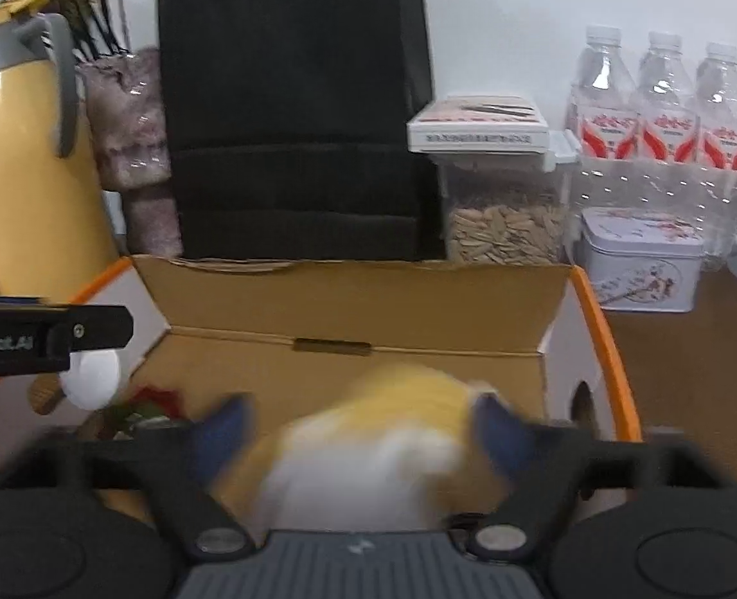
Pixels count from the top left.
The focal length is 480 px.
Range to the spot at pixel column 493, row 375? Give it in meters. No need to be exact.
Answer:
It's roughly 0.30 meters from the lens.
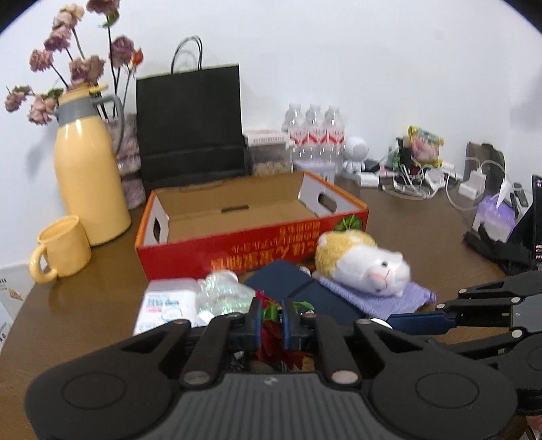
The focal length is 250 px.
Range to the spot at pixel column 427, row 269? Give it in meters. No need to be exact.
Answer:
It's roughly 0.34 meters from the lens.
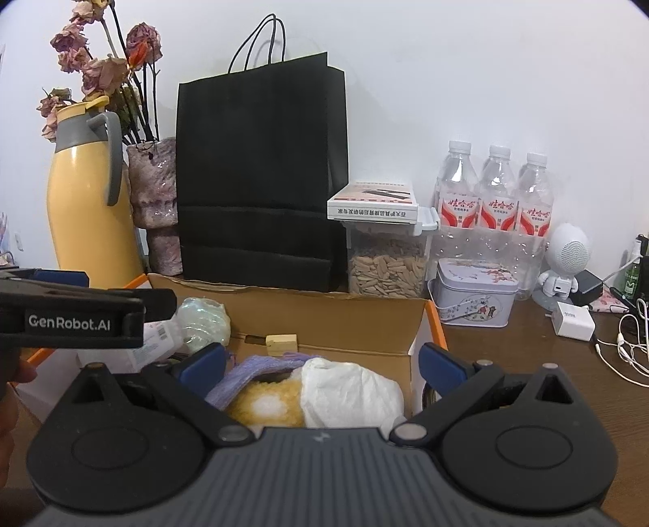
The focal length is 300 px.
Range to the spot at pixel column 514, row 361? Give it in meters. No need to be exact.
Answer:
It's roughly 0.28 meters from the lens.
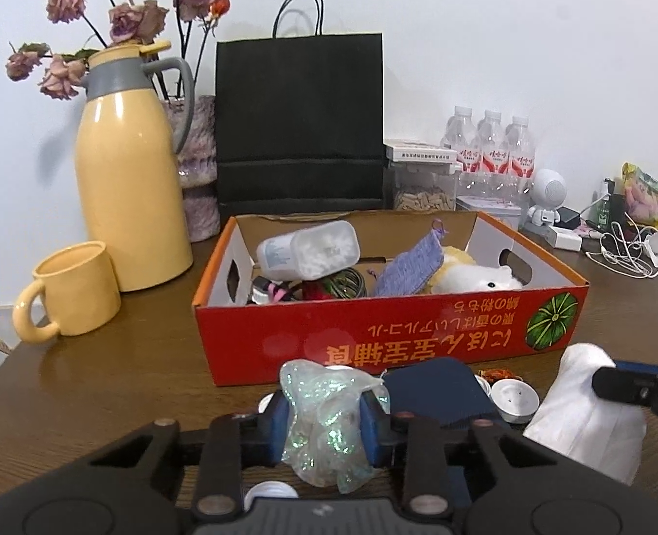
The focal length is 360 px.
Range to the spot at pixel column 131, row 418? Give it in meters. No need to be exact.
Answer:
It's roughly 0.22 meters from the lens.
